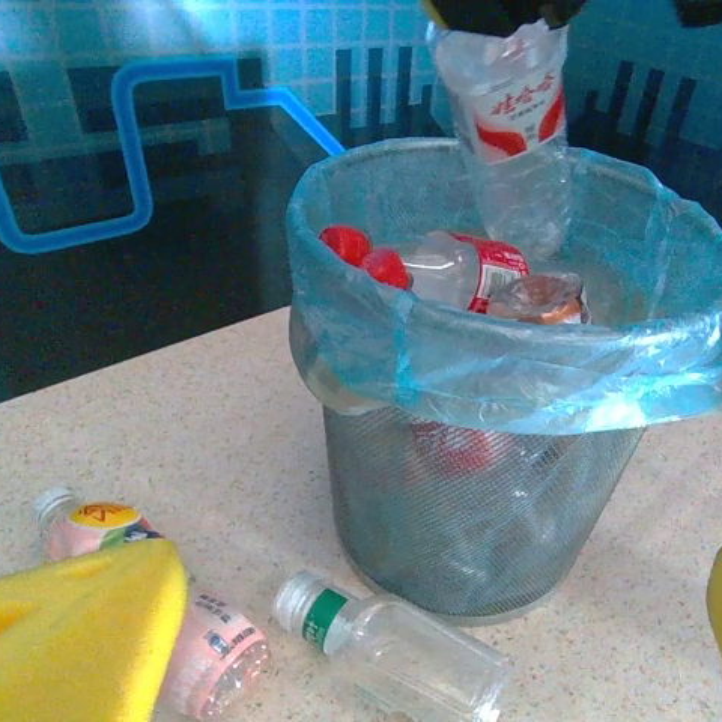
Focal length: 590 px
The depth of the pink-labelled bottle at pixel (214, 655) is 13.6 inches.
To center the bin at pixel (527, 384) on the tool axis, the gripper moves 1.4 inches right and 2.0 inches down.
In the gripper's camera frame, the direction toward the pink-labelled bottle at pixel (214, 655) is down.
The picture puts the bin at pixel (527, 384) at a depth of 10.0 inches.
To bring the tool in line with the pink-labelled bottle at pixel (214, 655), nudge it left.
